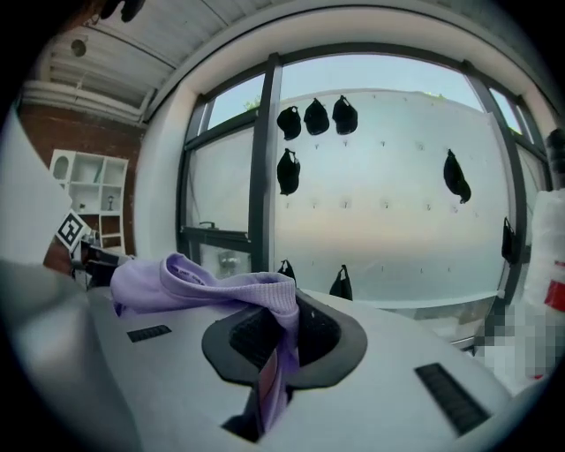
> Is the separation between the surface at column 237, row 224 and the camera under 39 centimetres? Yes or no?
No.
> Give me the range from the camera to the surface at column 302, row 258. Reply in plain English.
The photo places the surface at column 302, row 258 at a depth of 70 centimetres.
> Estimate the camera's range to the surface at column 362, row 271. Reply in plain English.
The range from the camera to the surface at column 362, row 271 is 59 centimetres.
